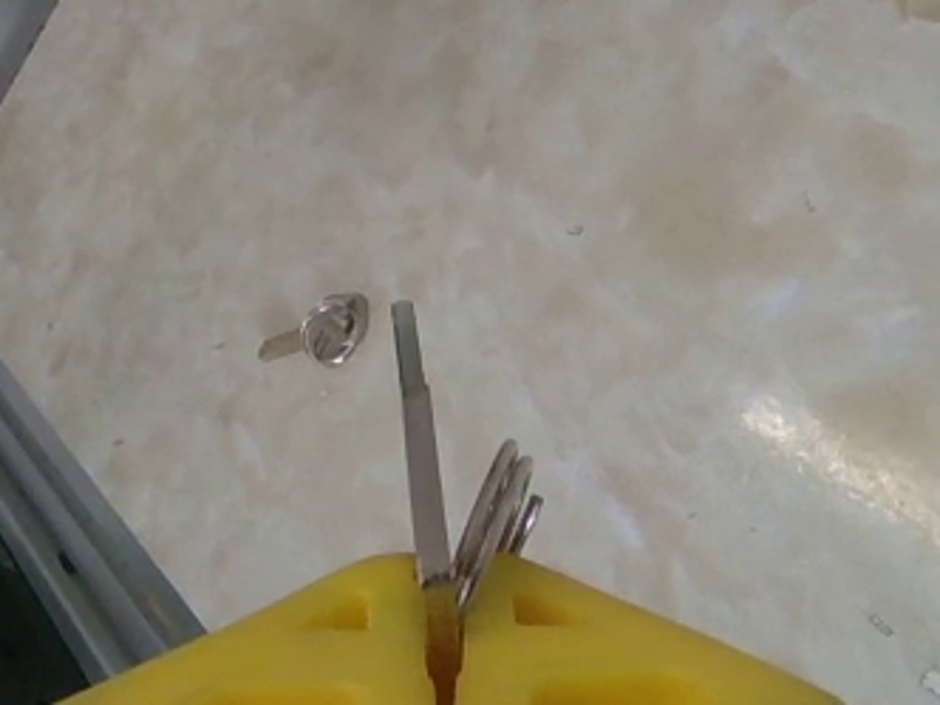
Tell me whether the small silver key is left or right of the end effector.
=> left
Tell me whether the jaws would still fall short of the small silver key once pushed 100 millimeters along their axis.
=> Yes
